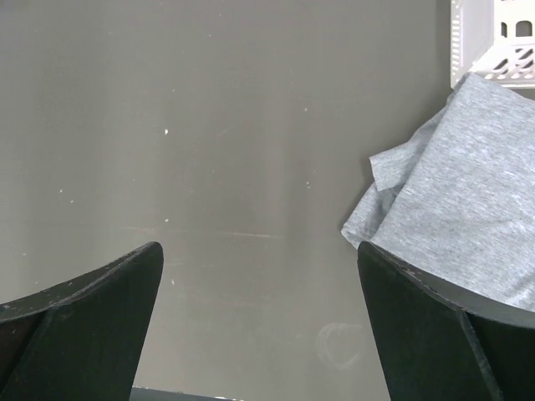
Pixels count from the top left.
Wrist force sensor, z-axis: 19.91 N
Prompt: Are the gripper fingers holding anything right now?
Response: No, there's nothing between the fingers.

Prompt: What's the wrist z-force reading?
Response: 19.91 N

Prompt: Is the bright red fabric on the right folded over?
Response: It's grey, not red, and yes, folded over.

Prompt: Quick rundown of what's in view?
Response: A folded grey cloth, part of a white plastic item with cutouts, a scuffed grey surface with small white specks, and two dark gripper fingers.

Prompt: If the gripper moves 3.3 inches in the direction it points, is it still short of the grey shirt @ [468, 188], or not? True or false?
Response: True.

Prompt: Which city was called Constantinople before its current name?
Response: Istanbul was formerly called Constantinople.

